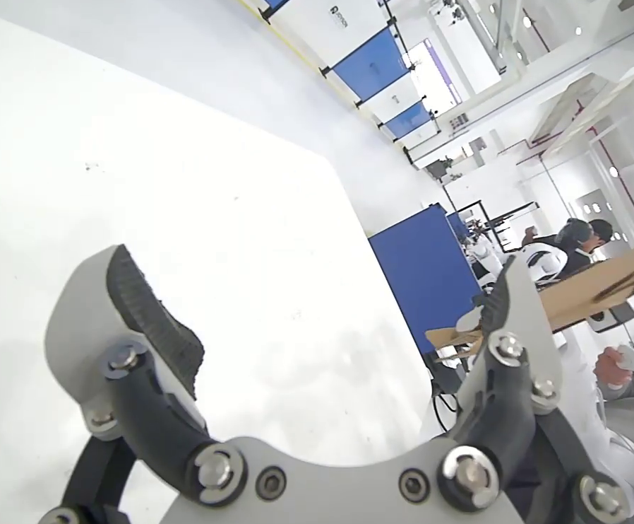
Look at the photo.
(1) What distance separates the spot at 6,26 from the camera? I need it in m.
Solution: Maybe 0.258 metres.
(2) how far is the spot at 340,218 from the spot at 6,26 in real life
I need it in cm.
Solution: ~56.3 centimetres
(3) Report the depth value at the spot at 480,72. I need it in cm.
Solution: 576.5 centimetres or so.
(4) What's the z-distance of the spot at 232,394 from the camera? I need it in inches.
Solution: It's about 12.0 inches away.
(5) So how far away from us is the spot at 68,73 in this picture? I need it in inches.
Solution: Close to 11.6 inches.
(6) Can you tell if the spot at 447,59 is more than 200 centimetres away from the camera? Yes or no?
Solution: yes
